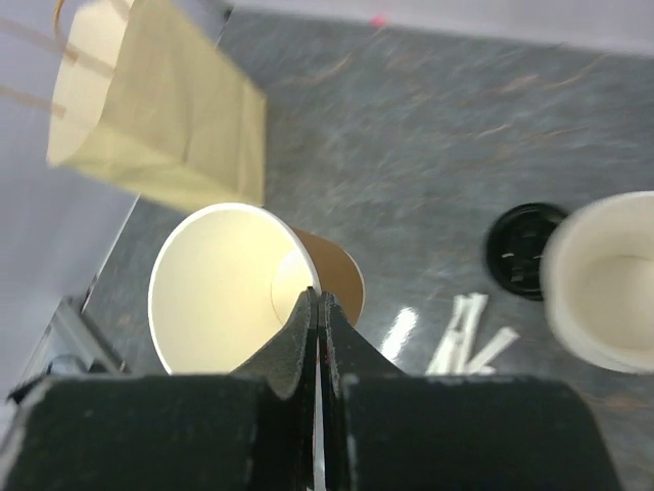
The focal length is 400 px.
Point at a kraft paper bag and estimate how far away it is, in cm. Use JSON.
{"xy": [159, 118], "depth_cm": 47.9}
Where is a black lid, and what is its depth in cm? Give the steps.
Position in the image: (518, 235)
Edge pixels: (508, 290), (533, 204)
Size in the image = √((533 - 508)² + (290 - 204)²) = 90 px
Actual size ≈ 8.7 cm
Distance = focal length · actual size / size in the image = 400 · 8.7 / 90 = 38.7 cm
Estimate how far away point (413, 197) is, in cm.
51.1
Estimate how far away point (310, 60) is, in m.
0.667
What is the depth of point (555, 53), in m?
0.464
